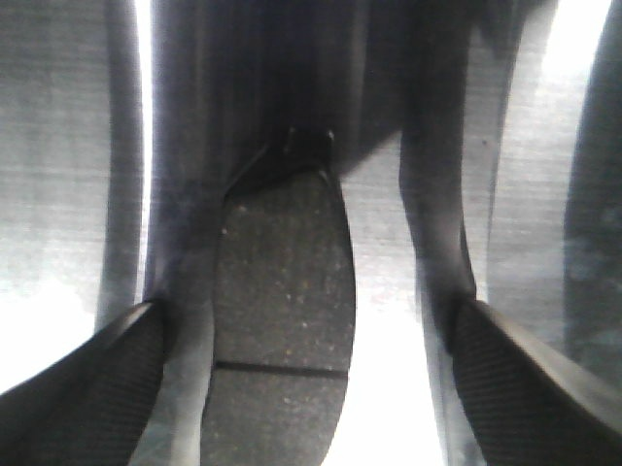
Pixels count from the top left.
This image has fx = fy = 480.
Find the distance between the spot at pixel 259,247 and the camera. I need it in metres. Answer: Approx. 0.109 m.
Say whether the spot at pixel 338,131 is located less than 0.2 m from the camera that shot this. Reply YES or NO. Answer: YES.
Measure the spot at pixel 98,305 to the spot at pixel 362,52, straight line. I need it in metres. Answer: Approx. 0.101 m.
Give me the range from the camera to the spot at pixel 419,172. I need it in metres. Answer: Approx. 0.126 m.
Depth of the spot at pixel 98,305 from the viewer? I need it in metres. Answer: Approx. 0.139 m.
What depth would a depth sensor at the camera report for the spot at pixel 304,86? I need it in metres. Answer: Approx. 0.120 m.
